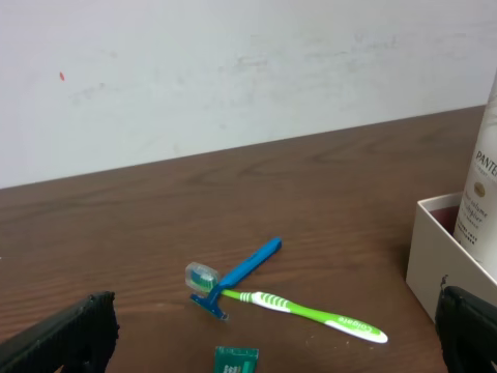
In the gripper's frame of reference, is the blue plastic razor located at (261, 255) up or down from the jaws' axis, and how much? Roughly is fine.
The up/down move of the end effector in its own frame that lines it up with the blue plastic razor located at (261, 255) is 15 centimetres down.
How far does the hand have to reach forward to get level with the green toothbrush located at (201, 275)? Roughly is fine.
It's 18 centimetres.
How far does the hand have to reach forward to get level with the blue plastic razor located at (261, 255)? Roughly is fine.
It's 21 centimetres.
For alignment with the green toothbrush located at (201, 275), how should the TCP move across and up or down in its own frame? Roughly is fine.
To line the gripper up with the green toothbrush located at (201, 275) in its own frame, it should move 7 centimetres to the left and 14 centimetres down.
